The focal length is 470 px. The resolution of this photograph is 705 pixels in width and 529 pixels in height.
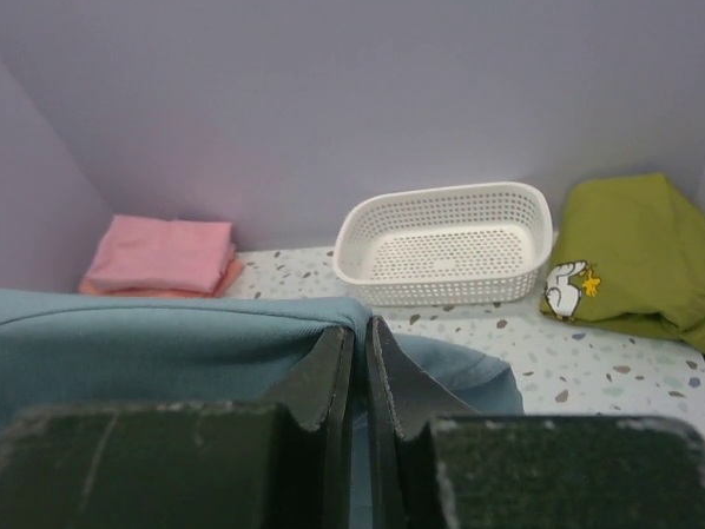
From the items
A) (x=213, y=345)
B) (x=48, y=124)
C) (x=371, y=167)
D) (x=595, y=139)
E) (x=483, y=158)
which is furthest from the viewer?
(x=48, y=124)

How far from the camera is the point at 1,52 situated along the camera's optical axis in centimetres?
88.1

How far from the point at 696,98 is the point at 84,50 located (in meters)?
1.004

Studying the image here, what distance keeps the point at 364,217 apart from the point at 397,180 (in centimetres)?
9.4

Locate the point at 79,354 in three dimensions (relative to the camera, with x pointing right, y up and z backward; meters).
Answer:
(-0.084, -0.028, -0.143)

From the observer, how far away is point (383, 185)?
888mm

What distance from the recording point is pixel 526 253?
794mm

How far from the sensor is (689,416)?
538mm

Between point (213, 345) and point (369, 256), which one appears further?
point (369, 256)

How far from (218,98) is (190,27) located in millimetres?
121

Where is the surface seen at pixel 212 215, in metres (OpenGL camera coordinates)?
(-0.311, 0.110, -1.041)

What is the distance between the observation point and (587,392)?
594mm

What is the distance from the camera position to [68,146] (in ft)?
3.297

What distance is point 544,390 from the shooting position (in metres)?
0.614

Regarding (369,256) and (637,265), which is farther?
(369,256)

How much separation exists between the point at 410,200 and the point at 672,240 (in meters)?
0.431

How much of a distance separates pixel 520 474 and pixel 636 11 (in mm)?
759

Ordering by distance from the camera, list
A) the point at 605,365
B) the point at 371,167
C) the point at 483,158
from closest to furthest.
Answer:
the point at 605,365, the point at 483,158, the point at 371,167

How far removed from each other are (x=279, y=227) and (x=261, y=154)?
177 mm

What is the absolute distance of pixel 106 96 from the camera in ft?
2.924

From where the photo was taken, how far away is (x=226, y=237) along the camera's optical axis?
39.47 inches

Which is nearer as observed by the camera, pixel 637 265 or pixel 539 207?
pixel 637 265

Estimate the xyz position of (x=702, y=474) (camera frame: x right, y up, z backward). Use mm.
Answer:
(24, -14, -30)
